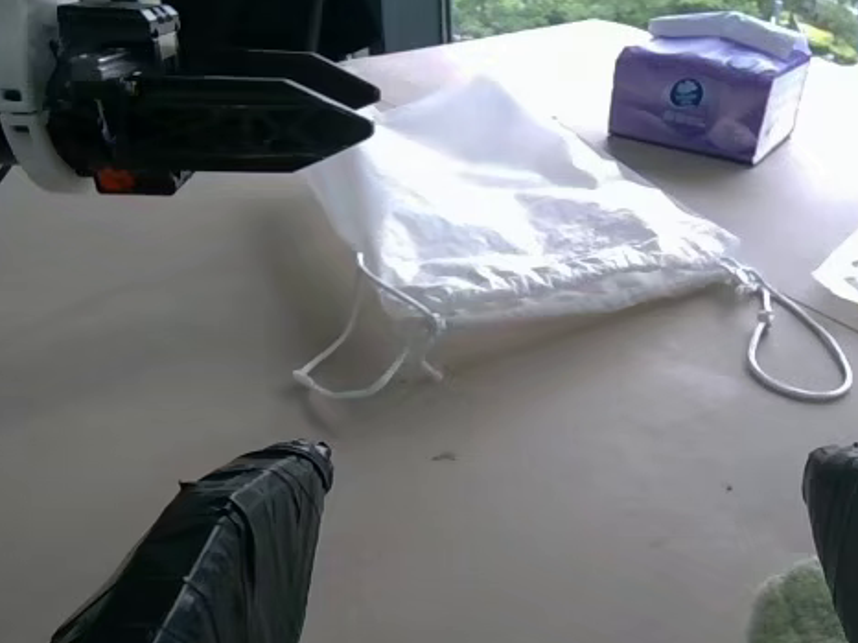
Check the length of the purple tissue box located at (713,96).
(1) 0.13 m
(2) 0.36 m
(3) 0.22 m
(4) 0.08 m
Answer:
(1)
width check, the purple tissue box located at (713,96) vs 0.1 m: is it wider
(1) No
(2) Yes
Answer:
(1)
